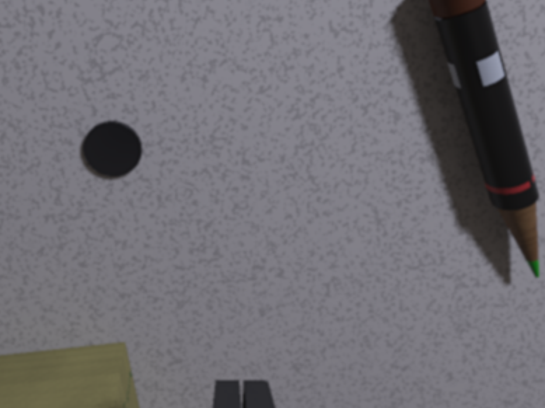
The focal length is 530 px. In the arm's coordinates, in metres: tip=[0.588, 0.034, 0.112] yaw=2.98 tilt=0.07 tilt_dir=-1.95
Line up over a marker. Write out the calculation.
Marker: at (486, 100)
Where the gripper would land: (225, 240)
Offset right in the picture ≈ 0.082 m
Offset up in the picture ≈ 0.061 m
Picture right, in the arm's axes = (cos(yaw), sin(yaw)) = (cos(2.98), sin(2.98)) = (-0.987, 0.161)
Picture up, in the arm's axes = (-sin(yaw), cos(yaw)) = (-0.161, -0.987)
Move = offset right * picture right + offset up * picture up = 0.082 * (-0.987, 0.161) + 0.061 * (-0.161, -0.987) = (-0.091, -0.047) m
Goal = tip + move = (0.588, 0.034) + (-0.091, -0.047) = (0.497, -0.013) m
Length of the move = sqrt((-0.091)^2 + (-0.047)^2) = 0.102 m
Lined up already (within 0.02 m)? 0.102 >= 0.02, so no
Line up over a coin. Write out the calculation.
Coin: at (112, 149)
Where the gripper would land: (225, 240)
Offset right in the picture ≈ -0.041 m
Offset up in the picture ≈ 0.039 m
Picture right, in the arm's axes = (cos(yaw), sin(yaw)) = (cos(2.98), sin(2.98)) = (-0.987, 0.161)
Picture up, in the arm's axes = (-sin(yaw), cos(yaw)) = (-0.161, -0.987)
Move = offset right * picture right + offset up * picture up = -0.041 * (-0.987, 0.161) + 0.039 * (-0.161, -0.987) = (0.034, -0.045) m
Goal = tip + move = (0.588, 0.034) + (0.034, -0.045) = (0.622, -0.011) m
Length of the move = sqrt(0.034^2 + (-0.045)^2) = 0.056 m
Lined up already (within 0.02 m)? 0.056 >= 0.02, so no
